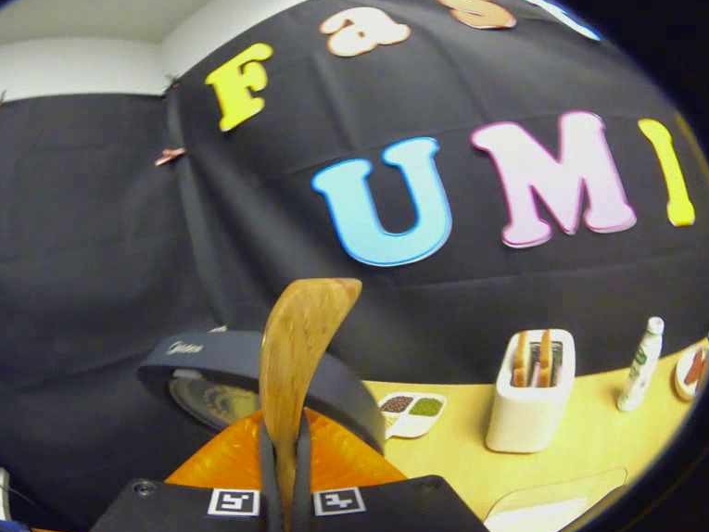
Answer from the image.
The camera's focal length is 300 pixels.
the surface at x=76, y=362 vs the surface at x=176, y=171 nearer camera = surface at x=76, y=362
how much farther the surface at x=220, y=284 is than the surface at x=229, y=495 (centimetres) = 88.7
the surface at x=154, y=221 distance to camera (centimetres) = 84.5
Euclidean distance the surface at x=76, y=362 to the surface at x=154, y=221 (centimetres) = 63.5
